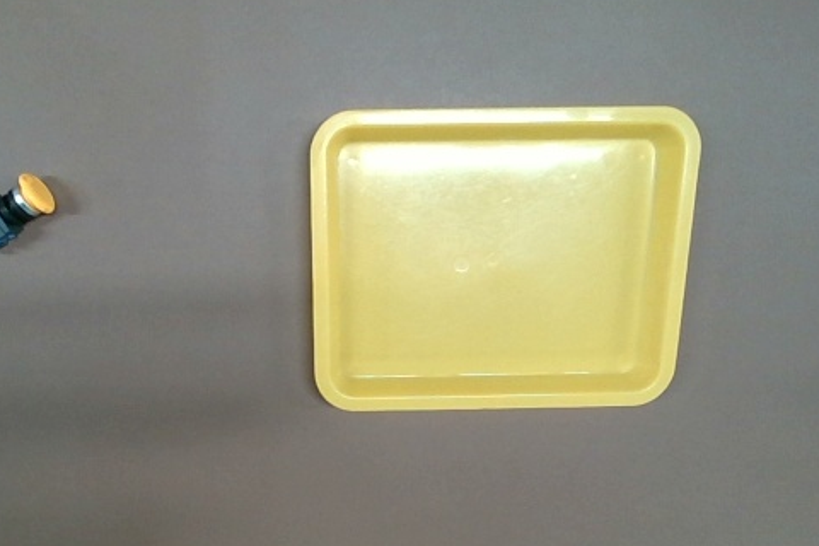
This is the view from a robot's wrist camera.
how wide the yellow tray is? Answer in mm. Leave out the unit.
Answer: 330
